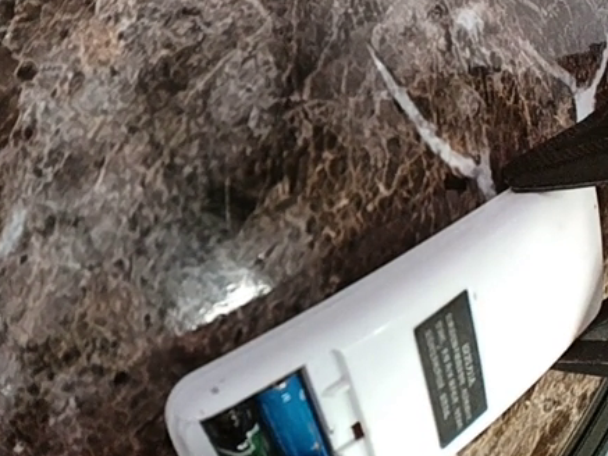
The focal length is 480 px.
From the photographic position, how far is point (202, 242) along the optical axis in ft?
0.292

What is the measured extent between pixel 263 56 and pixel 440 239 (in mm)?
55

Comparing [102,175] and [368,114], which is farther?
[368,114]

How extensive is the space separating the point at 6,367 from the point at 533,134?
0.152m

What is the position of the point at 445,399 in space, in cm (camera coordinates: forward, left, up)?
(10.1, -3.3, -3.9)

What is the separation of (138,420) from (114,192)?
45mm

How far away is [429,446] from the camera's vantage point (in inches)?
4.01

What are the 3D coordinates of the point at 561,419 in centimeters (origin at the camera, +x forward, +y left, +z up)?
(16.8, -10.8, -7.7)

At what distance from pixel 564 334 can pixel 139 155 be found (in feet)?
0.401

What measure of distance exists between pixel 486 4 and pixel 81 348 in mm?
135

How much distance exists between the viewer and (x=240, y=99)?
0.090 metres

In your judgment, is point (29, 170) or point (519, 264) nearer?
point (29, 170)

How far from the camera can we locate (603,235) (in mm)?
167

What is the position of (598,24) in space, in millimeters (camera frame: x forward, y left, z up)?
(158, -122, 82)

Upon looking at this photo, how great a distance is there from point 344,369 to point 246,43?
66mm

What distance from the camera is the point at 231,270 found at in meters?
0.093

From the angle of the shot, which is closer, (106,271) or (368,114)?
(106,271)

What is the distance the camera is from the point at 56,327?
0.077 m

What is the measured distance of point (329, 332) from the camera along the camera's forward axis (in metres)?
0.088

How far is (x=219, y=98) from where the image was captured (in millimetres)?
88

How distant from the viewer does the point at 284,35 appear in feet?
0.305
